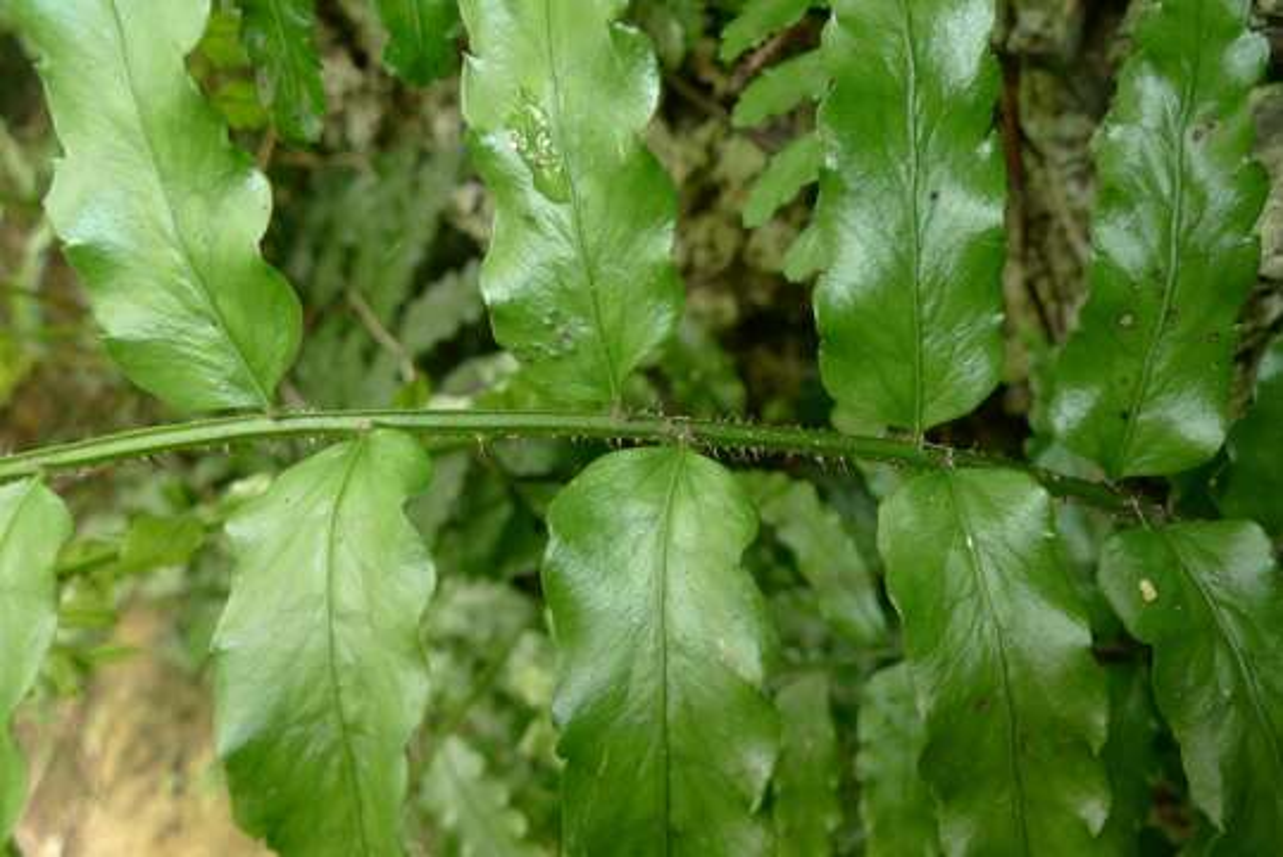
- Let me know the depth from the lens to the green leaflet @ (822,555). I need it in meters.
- 0.346 m
